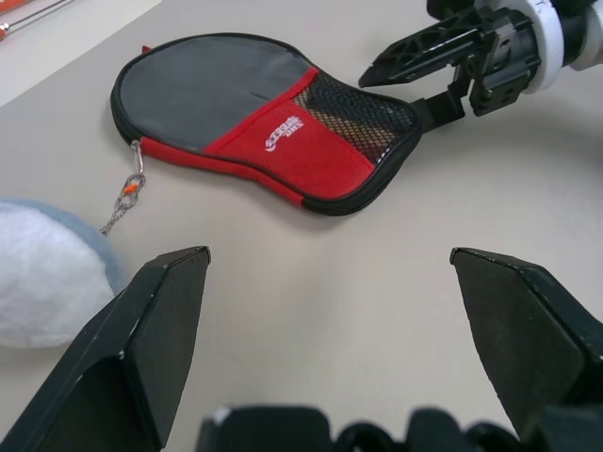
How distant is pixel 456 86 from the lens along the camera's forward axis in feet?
0.896

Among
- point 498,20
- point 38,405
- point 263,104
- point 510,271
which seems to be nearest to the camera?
point 38,405

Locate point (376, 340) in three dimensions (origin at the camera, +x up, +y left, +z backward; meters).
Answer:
(-0.061, -0.040, -0.201)

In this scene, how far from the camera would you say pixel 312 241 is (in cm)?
24.1

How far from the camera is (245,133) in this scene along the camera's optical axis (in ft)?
0.950

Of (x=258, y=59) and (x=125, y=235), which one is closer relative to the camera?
(x=125, y=235)

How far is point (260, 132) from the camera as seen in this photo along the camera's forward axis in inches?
11.37

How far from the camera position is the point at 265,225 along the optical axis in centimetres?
25.0

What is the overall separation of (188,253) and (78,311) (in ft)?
0.396

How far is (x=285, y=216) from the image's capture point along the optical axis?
10.01 inches

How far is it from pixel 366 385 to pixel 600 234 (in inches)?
7.18

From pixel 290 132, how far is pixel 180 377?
233 millimetres

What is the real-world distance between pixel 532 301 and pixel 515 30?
21.6 centimetres

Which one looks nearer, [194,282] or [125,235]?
[194,282]

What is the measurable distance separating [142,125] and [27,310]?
183 millimetres

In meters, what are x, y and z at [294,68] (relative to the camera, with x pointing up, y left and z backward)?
(0.147, 0.007, -0.341)

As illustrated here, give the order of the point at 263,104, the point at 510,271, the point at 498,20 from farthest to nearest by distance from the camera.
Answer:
the point at 263,104
the point at 498,20
the point at 510,271

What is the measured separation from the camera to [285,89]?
0.323m

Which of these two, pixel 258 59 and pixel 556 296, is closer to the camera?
pixel 556 296

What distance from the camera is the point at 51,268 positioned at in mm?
164

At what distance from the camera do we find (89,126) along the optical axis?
1.031 feet

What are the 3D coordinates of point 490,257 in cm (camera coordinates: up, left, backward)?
(-0.7, -4.4, -8.7)

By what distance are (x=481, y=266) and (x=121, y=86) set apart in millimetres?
348
